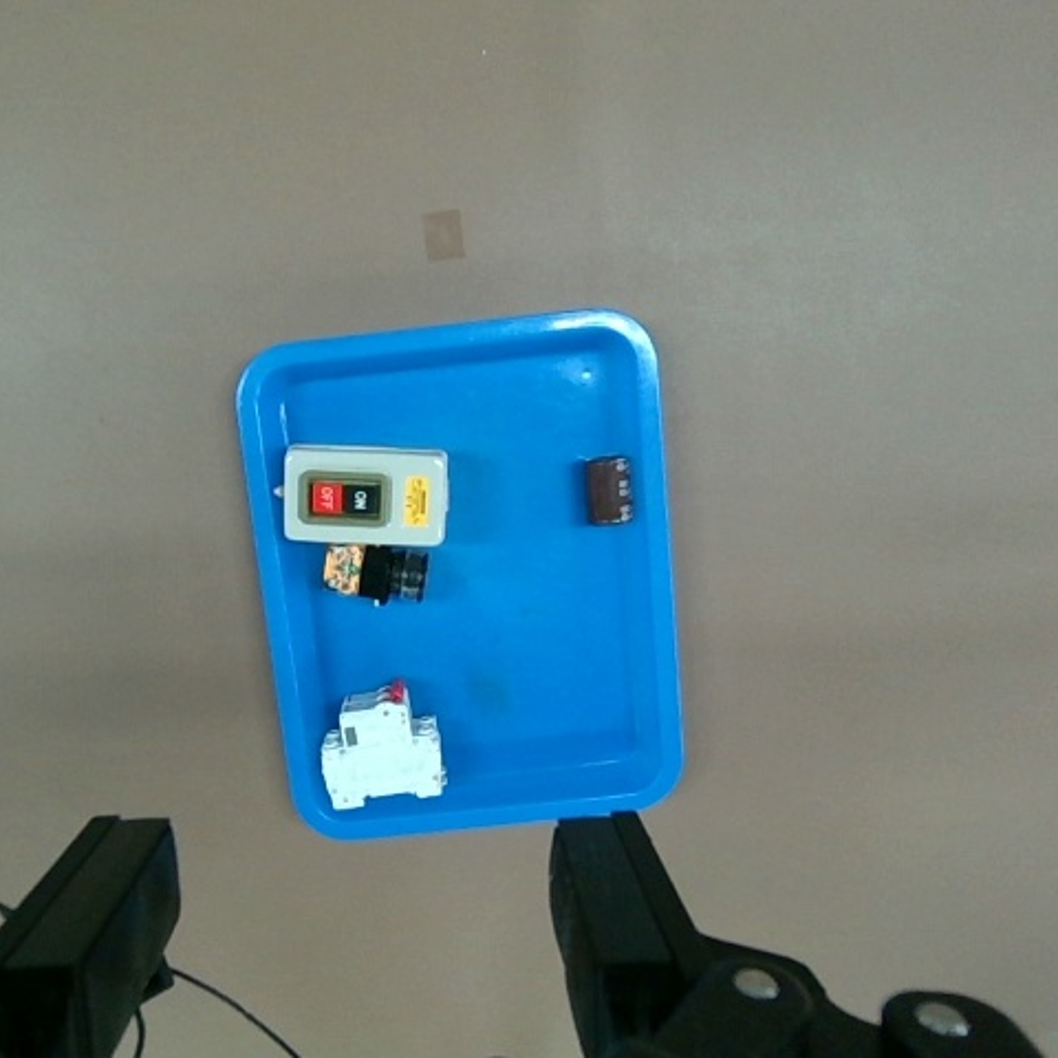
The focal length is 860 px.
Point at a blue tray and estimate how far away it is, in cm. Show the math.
Position in the image: (536, 649)
Edges: (440, 326), (494, 824)
Span in pixels = √((494 - 440)² + (824 - 326)²) = 501 px
Real span ≈ 32.9 cm
Distance = focal length · real span / span in pixels = 860 · 32.9 / 501 = 56.5 cm
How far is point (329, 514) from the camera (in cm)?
51.6
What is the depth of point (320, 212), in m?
0.54
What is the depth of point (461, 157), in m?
0.53
